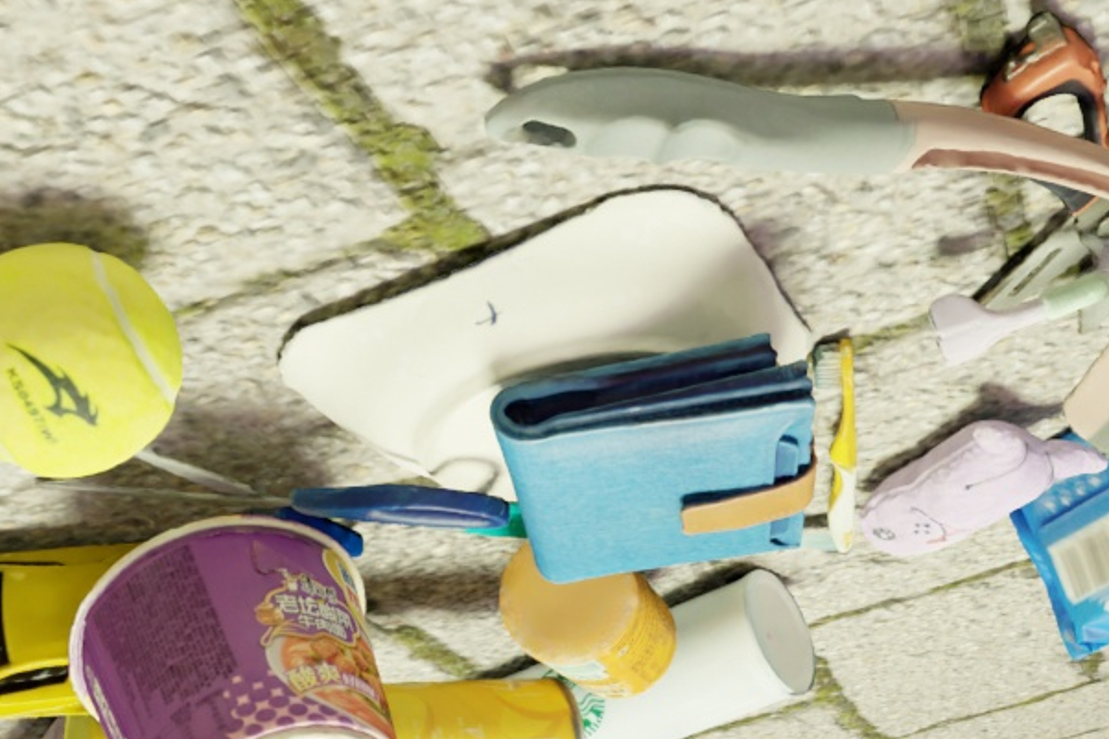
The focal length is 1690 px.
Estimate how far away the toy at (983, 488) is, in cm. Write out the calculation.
Edge pixels: (872, 545), (1083, 441)
True span across the view ~ 10.5 cm
Span in the image = sqrt((1083 - 872)**2 + (545 - 441)**2) = 235 px
Distance = focal length * true span / span in the image = 1690 * 10.5 / 235 = 75.5 cm
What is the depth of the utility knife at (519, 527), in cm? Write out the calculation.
Edge pixels: (469, 532), (799, 540)
True span across the view ~ 14.8 cm
Span in the image = sqrt((799 - 469)**2 + (540 - 532)**2) = 330 px
Distance = focal length * true span / span in the image = 1690 * 14.8 / 330 = 75.8 cm
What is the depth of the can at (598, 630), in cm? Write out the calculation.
Edge pixels: (498, 603), (675, 651)
True span across the view ~ 8.2 cm
Span in the image = sqrt((675 - 498)**2 + (651 - 603)**2) = 183 px
Distance = focal length * true span / span in the image = 1690 * 8.2 / 183 = 75.7 cm
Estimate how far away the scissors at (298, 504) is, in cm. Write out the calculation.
Edge pixels: (68, 480), (519, 537)
True span across the view ~ 16.6 cm
Span in the image = sqrt((519 - 68)**2 + (537 - 480)**2) = 455 px
Distance = focal length * true span / span in the image = 1690 * 16.6 / 455 = 61.7 cm
